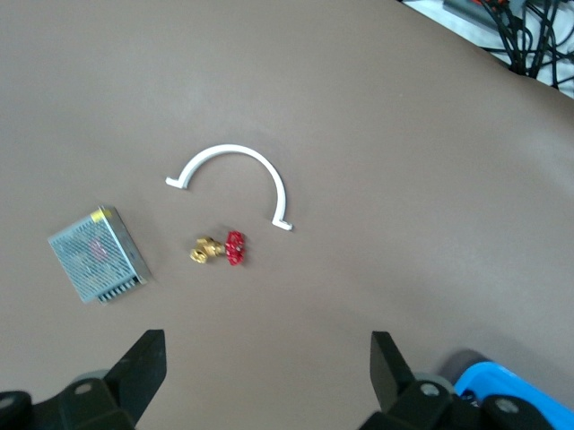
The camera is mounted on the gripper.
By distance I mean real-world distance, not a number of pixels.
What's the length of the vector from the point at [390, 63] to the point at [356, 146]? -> About 13.1 centimeters.
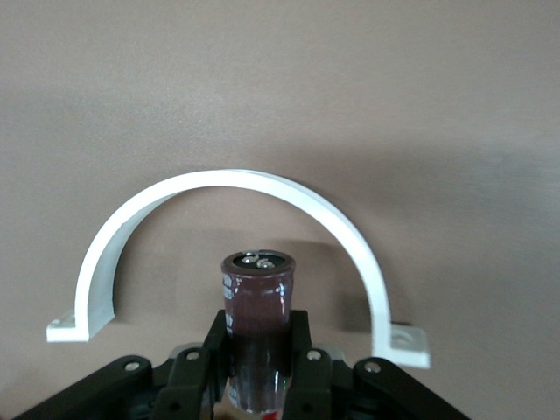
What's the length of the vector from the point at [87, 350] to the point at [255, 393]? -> About 13.4 centimeters.
